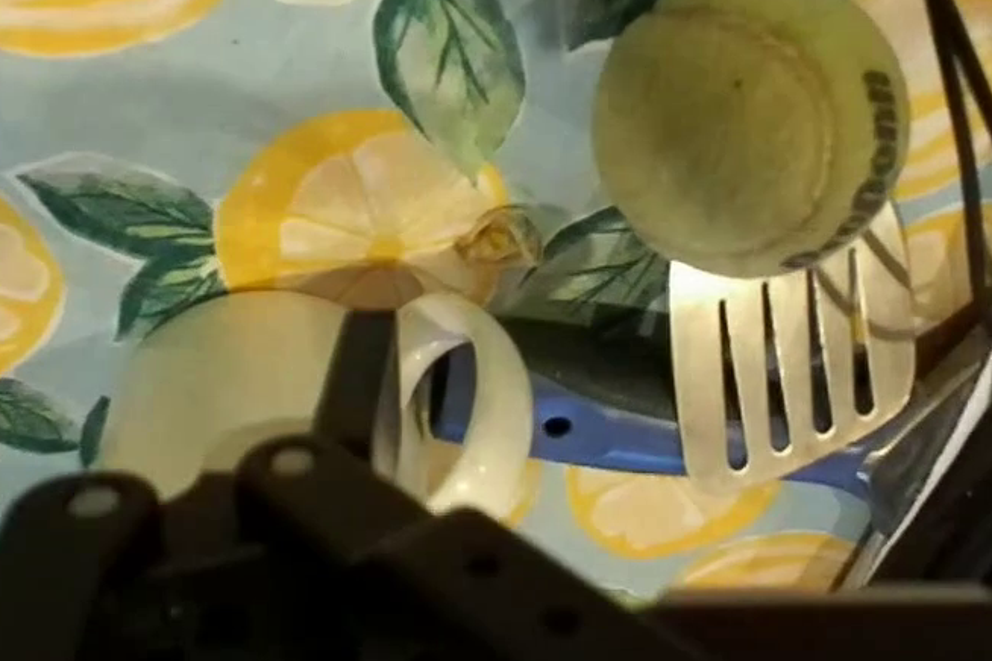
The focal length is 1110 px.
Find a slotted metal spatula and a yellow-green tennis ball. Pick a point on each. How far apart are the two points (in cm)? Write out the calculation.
Slotted metal spatula: pixel (792, 376), depth ≈ 29.1 cm
Yellow-green tennis ball: pixel (751, 123), depth ≈ 20.7 cm
Gap in the image plane ≈ 6.7 cm
Depth gap = 29.1 − 20.7 = 8.4 cm
Total distance = √(gap in the image plane² + depth gap²) = √(6.7² + 8.4²) = 10.7 cm
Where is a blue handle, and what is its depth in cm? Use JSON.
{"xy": [607, 432], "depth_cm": 28.5}
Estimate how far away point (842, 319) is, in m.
0.292
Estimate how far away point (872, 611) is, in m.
0.095
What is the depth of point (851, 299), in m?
0.293
